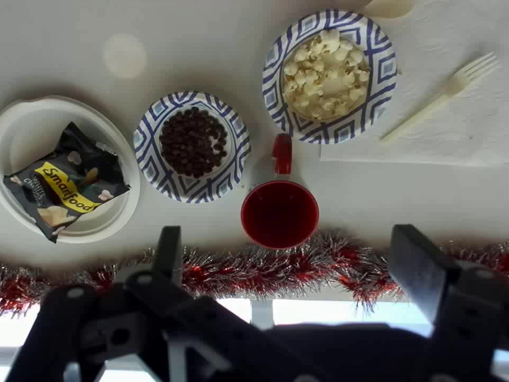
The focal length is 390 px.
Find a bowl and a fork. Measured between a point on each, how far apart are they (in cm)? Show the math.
Bowl: at (337, 130), depth ≈ 47.5 cm
Fork: at (481, 67), depth ≈ 45.1 cm
Difference in the image plane ≈ 17.4 cm
Depth difference = 47.5 - 45.1 = 2.4 cm
Total distance = sqrt(difference in the image plane^2 + depth difference^2) = sqrt(17.4^2 + 2.4^2) = 17.6 cm
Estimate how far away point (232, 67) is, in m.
0.486
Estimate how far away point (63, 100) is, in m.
0.508
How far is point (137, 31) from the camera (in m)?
0.483
